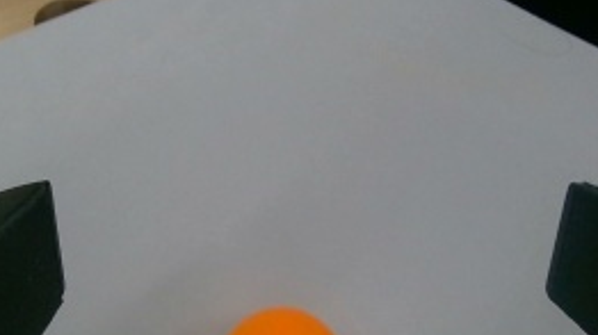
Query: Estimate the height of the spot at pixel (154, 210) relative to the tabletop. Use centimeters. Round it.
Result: 0 centimeters
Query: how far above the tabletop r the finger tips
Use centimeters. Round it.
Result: 9 centimeters
